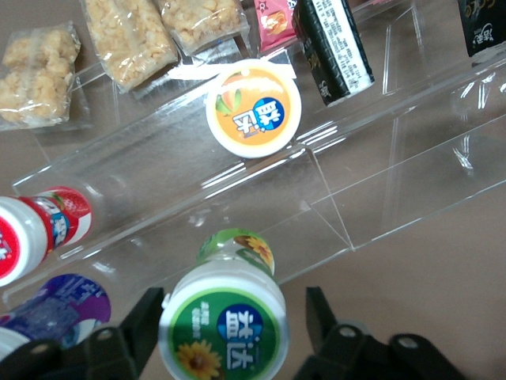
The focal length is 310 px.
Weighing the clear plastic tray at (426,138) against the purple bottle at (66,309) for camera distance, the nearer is the purple bottle.
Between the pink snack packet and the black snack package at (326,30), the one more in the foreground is the black snack package.
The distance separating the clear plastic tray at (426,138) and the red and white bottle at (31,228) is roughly 376 mm.
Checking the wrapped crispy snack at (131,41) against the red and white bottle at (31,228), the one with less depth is the red and white bottle.
